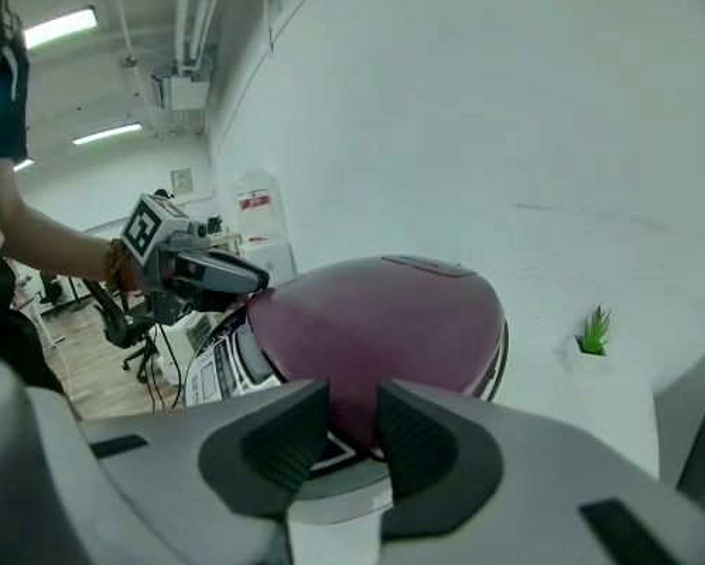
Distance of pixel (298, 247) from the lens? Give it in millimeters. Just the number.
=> 1312
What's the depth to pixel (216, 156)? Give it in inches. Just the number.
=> 120.3
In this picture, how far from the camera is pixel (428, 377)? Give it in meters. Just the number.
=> 0.124
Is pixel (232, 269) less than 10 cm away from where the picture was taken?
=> no
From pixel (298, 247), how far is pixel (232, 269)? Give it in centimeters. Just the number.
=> 112.0
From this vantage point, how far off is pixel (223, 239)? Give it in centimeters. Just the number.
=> 267.6
